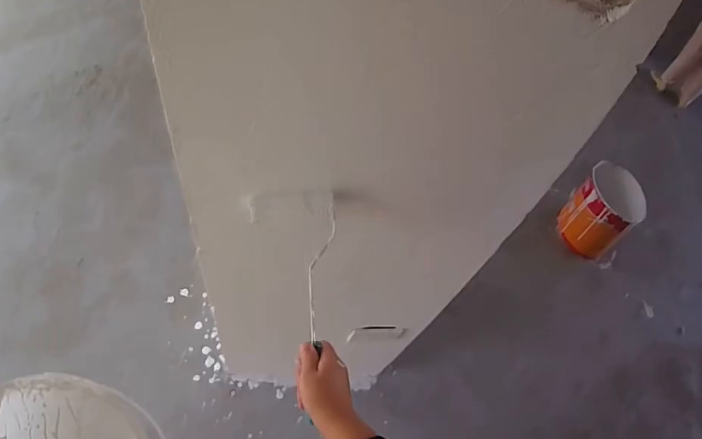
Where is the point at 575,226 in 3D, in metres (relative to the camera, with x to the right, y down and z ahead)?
(0.984, -0.002, 1.858)

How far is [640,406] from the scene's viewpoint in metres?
1.605

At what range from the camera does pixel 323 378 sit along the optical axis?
0.526 m

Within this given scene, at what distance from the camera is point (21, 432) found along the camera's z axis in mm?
340

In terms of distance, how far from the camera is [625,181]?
1675 millimetres

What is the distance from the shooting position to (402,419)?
1.398 m

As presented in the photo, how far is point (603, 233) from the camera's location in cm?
174.9

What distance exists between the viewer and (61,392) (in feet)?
1.173

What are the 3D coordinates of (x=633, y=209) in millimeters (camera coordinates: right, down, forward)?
(1186, -84, 1678)

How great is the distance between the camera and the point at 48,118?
1.794 metres

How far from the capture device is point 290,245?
642mm
